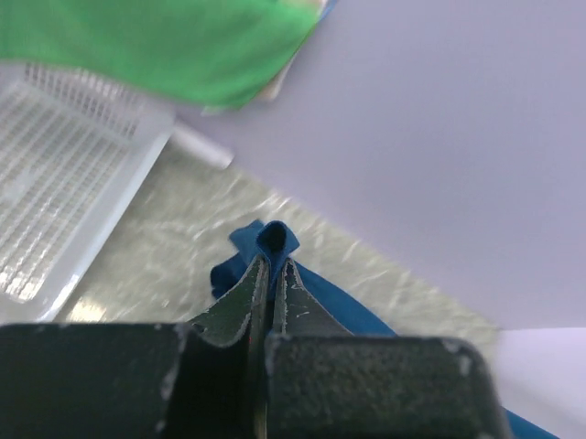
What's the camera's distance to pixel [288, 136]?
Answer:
About 56.9 centimeters.
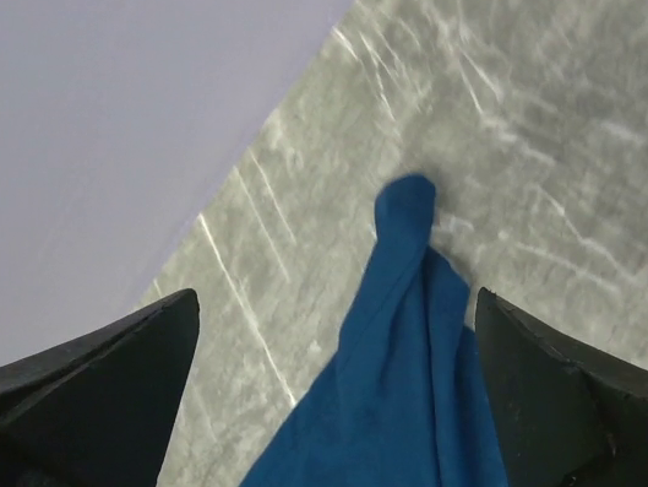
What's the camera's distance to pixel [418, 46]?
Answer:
About 28.3 centimeters.
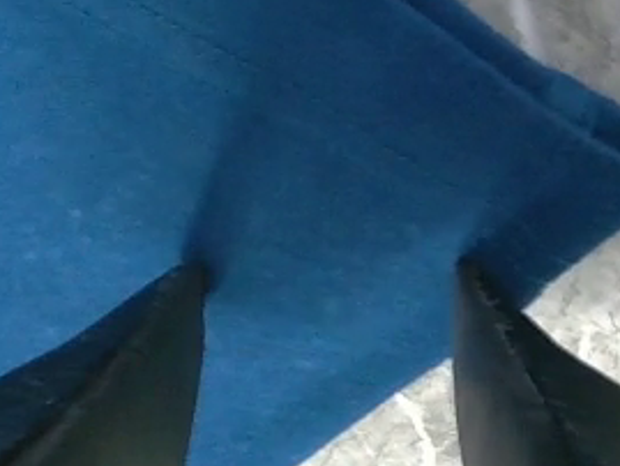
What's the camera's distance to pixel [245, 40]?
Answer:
About 12.3 centimeters.
